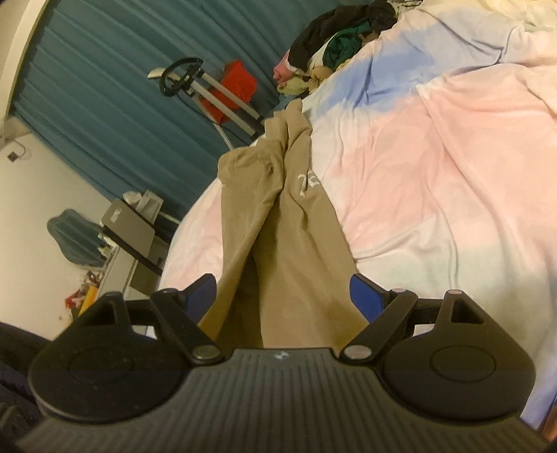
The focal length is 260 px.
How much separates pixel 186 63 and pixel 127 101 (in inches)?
26.22

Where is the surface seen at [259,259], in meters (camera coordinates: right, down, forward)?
(-0.035, 0.060, 0.380)

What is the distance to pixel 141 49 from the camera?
1267 millimetres

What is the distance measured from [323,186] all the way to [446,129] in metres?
0.195

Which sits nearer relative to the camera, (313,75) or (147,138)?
(313,75)

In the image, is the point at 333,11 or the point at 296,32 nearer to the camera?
the point at 333,11

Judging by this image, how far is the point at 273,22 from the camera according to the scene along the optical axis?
1257mm

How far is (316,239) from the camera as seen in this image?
0.316m

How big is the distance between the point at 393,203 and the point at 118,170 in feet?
7.324

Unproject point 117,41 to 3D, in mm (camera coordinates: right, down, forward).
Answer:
(-1136, -1214, 1193)

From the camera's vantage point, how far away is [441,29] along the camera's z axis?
12.88 inches

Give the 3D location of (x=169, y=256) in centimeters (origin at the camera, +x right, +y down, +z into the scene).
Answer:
(-33.5, 11.4, 71.1)

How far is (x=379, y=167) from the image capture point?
314mm

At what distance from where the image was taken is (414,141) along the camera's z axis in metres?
0.290

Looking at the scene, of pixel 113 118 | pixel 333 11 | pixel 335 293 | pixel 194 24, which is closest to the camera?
pixel 335 293

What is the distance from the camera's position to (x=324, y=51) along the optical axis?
987 mm

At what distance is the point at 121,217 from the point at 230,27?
4.514 ft

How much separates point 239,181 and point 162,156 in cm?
160.8

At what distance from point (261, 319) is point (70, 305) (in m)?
1.504

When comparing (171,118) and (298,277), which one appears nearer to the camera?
(298,277)

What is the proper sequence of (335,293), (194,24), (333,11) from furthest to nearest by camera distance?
1. (194,24)
2. (333,11)
3. (335,293)

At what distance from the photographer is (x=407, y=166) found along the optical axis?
282 millimetres

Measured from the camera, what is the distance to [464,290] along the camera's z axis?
0.164m
